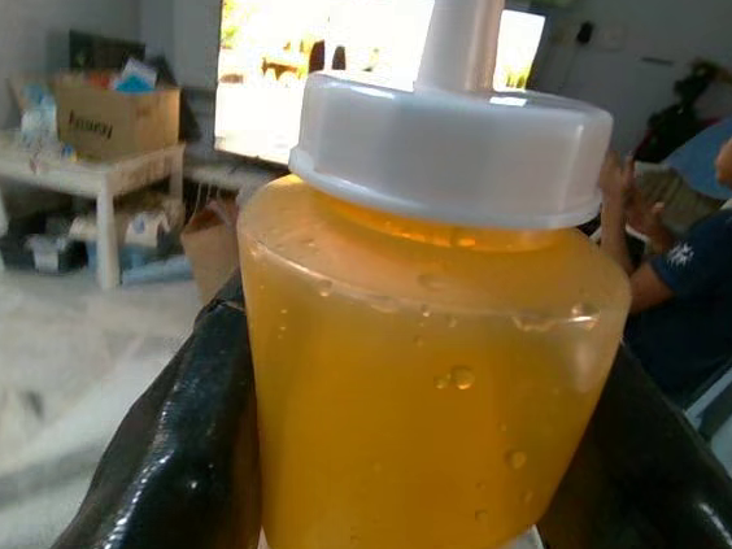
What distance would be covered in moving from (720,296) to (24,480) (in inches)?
52.29

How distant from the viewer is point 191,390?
0.060 m

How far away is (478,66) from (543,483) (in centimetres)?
5.0

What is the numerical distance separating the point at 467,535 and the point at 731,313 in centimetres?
107.7

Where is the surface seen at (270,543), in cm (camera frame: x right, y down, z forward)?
(-1.3, 3.6, 7.1)

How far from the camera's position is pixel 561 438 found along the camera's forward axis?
0.202 feet

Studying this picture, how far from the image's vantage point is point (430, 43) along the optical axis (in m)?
0.063

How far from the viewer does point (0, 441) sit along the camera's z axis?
106.6 centimetres

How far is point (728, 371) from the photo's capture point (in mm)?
1001

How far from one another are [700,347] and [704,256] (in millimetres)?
177

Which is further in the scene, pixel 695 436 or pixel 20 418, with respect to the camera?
pixel 20 418

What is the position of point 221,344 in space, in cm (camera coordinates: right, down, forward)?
(-1.8, 0.9, 6.5)

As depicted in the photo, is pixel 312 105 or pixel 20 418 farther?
pixel 20 418

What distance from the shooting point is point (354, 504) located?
0.064 meters

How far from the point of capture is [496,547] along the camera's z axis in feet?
0.221

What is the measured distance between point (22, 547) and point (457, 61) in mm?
1140

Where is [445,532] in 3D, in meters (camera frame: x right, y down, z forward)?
(0.010, 0.032, 0.065)

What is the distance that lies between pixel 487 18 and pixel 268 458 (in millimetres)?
59

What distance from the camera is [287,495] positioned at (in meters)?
0.066

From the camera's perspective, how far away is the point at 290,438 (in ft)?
0.204
